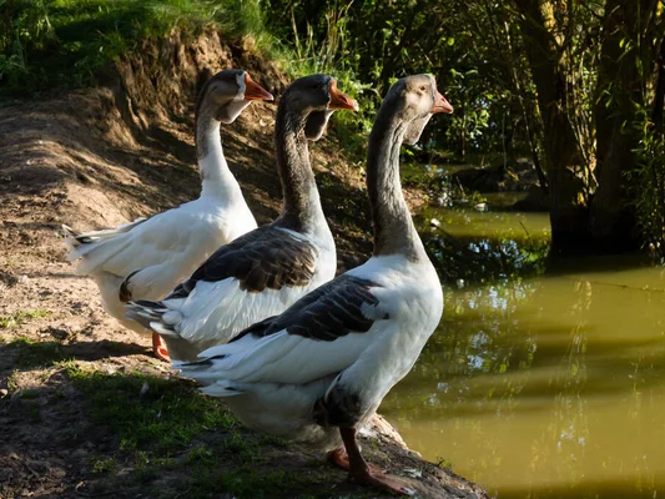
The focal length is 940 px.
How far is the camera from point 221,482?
3.98 meters

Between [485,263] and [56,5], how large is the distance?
576 cm

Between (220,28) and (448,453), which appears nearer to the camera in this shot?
(448,453)

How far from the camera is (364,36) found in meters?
14.0

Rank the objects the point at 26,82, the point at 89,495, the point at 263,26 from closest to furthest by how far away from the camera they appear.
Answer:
the point at 89,495
the point at 26,82
the point at 263,26

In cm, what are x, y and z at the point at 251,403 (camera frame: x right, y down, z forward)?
(-34, 64, 390)

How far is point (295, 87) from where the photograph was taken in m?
5.56

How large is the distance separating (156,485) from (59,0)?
840cm

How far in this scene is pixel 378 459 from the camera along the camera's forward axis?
4.52m

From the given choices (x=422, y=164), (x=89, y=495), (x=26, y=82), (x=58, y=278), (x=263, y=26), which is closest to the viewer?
(x=89, y=495)

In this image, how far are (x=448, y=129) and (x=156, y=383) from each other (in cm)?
1079

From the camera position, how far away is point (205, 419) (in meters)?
4.62

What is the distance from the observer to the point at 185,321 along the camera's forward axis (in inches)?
176

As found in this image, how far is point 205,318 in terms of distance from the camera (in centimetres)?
451

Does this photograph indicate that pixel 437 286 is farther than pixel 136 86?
No

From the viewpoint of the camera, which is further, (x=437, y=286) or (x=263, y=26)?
(x=263, y=26)

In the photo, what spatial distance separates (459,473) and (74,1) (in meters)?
7.97

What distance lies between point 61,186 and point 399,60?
6.76m

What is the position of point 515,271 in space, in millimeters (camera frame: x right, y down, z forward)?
(1879, 224, 9675)

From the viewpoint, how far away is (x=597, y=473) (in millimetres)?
5516

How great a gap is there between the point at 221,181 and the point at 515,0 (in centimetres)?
517

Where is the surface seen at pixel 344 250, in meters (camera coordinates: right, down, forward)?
(0.13, 0.01, 9.58)

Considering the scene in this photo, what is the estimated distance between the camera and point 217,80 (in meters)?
6.18
